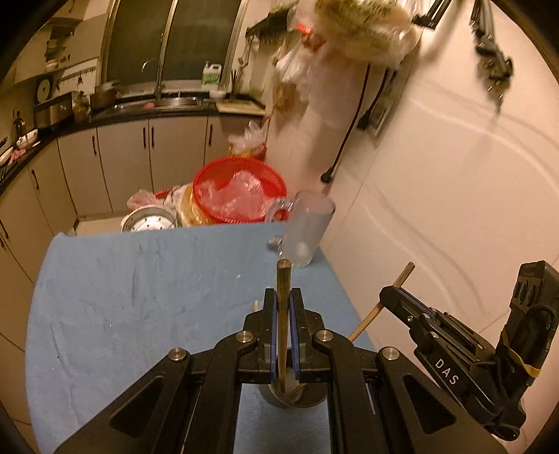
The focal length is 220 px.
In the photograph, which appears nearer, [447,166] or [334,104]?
[447,166]

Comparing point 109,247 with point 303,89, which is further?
point 303,89

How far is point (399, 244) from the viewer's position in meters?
0.422

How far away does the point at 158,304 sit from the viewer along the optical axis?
1.054 ft

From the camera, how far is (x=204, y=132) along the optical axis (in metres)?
1.125

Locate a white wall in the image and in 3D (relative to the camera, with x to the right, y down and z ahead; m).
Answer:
(454, 192), at (0.315, -0.085, 0.284)

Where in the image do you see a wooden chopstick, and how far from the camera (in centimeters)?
(283,279), 11.5 centimeters

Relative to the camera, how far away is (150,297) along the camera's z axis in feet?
1.065

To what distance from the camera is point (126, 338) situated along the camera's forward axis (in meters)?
0.257

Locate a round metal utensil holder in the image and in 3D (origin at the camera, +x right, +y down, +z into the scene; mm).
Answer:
[307, 396], at (34, 188, 205)

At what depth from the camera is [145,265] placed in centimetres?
36.6

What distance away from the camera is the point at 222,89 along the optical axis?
1.352 m

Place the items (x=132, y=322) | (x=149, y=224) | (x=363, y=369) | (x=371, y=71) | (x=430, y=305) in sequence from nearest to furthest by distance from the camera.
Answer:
(x=363, y=369) < (x=132, y=322) < (x=430, y=305) < (x=371, y=71) < (x=149, y=224)

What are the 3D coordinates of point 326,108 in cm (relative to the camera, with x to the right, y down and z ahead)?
(12.4, -34.2, 47.3)

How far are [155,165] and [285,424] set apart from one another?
1.442 m

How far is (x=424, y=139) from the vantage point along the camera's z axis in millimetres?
323

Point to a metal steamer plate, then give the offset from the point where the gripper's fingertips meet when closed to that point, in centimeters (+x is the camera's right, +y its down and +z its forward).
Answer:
[150,220], offset (-49.8, -11.0, 59.2)

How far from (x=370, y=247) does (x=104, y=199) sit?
5.438ft

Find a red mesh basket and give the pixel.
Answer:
[241, 192]

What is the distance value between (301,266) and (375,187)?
0.265 metres

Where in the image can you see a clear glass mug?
[307, 231]

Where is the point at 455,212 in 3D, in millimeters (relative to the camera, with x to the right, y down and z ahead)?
(317, -50, 286)

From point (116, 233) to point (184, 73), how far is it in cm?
160.7
